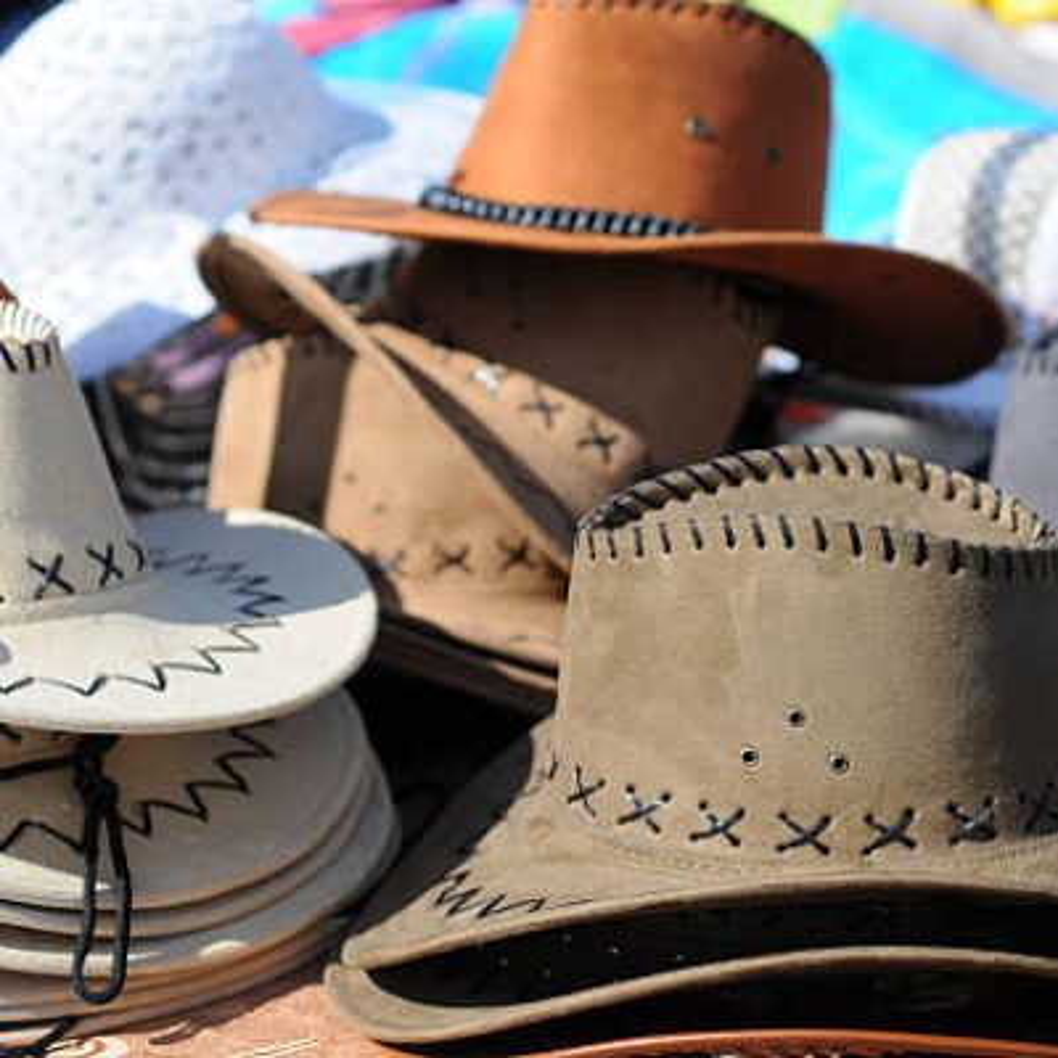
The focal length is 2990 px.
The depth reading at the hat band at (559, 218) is 128 centimeters.
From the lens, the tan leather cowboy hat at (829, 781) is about 100 centimeters away.
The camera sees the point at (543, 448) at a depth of 126 centimeters.
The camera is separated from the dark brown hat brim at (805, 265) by 130 centimeters.
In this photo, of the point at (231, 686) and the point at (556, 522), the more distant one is the point at (556, 522).
